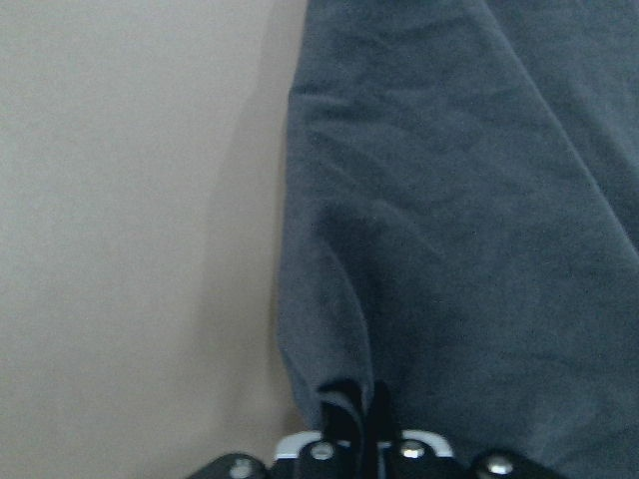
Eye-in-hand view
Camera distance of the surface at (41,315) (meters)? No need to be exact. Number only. 0.14
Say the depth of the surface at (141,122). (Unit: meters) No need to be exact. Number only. 0.16
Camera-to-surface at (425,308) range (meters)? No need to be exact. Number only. 0.17
